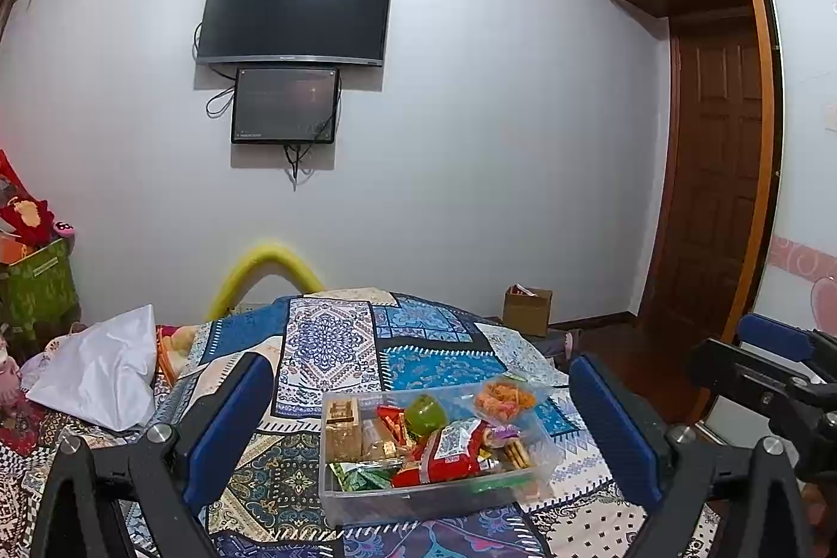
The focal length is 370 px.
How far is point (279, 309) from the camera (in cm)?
71.1
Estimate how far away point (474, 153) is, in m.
1.535
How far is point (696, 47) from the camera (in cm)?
142.8
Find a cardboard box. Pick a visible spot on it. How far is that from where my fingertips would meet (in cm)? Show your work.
Where the fingertips would meet: pixel (421, 347), depth ≈ 13.1 cm
Cardboard box: pixel (527, 314), depth ≈ 148.4 cm
Forward = object depth − fingertip depth = 148.4 − 13.1 = 135.3 cm
Right of the fingertips ≈ 43.8 cm
Down from the fingertips ≈ 23.0 cm
Straight-line distance = √(forward² + right² + down²) = √(135.3² + 43.8² + 23.0²) = 144.1 cm
